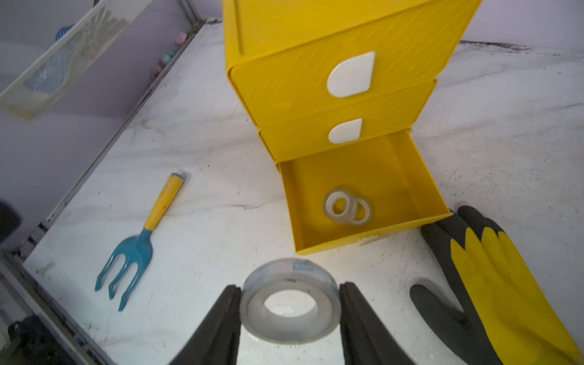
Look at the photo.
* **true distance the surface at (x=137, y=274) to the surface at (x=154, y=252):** 37 mm
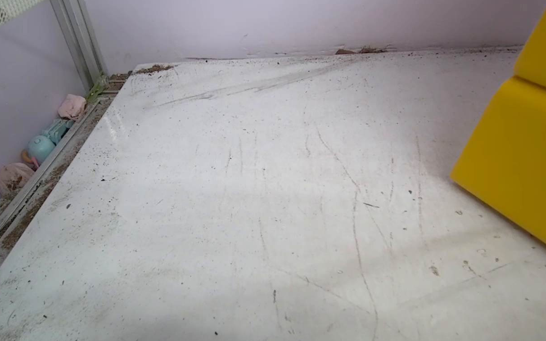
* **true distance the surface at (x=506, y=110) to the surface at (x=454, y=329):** 117 mm
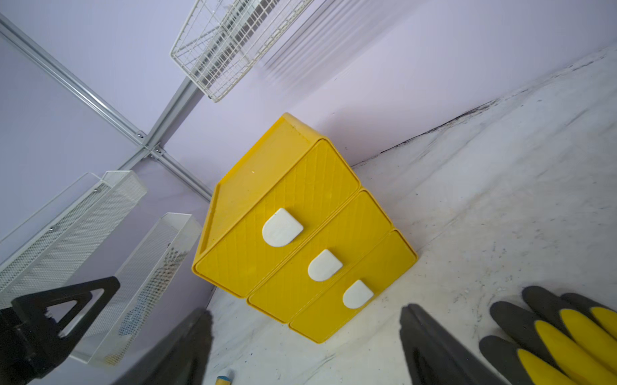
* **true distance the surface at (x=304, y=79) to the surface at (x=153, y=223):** 582 mm
